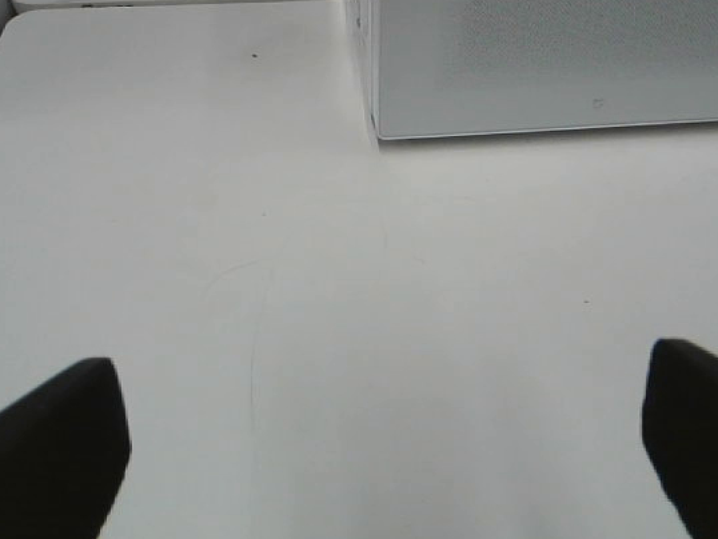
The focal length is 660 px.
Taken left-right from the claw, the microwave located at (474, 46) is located 7cm right.
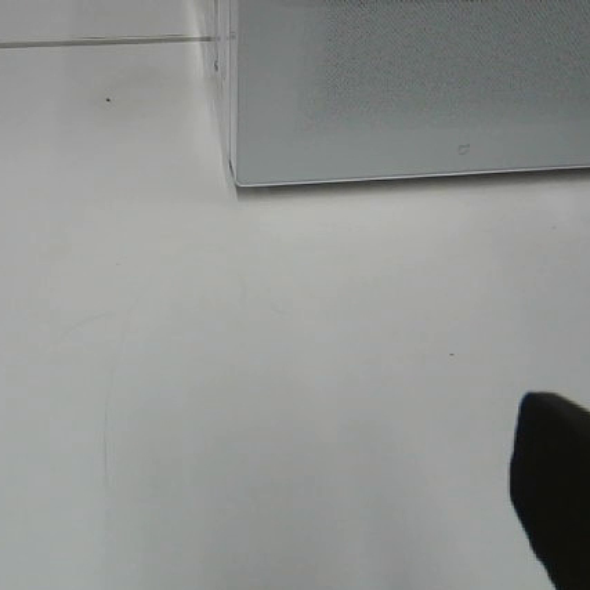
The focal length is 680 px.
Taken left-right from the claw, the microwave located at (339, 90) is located 7cm right.
